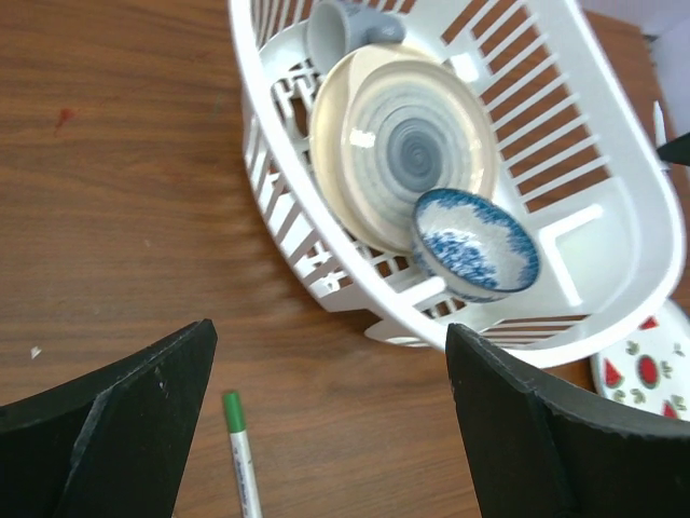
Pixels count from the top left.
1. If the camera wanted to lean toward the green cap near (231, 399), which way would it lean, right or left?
left
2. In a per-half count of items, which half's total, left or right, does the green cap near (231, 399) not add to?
right
